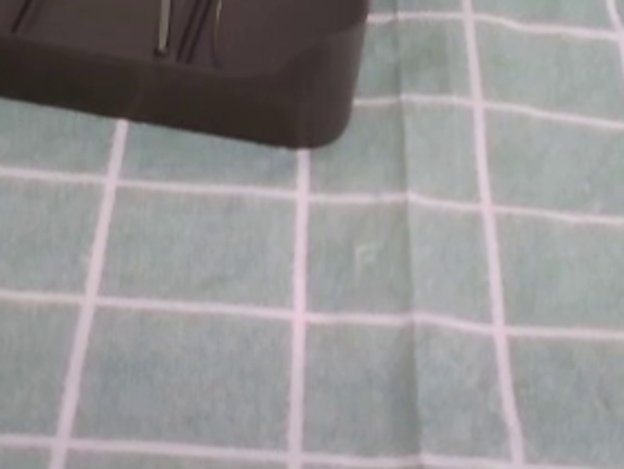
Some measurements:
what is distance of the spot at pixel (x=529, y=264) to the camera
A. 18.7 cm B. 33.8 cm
B
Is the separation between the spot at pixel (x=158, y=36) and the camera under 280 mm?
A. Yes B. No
B
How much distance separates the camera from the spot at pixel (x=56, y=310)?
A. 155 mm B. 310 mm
B
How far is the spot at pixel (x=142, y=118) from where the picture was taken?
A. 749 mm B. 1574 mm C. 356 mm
C
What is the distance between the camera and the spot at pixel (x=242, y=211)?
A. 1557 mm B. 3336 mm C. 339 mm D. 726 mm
C
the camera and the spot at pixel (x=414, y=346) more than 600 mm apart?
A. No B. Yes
A
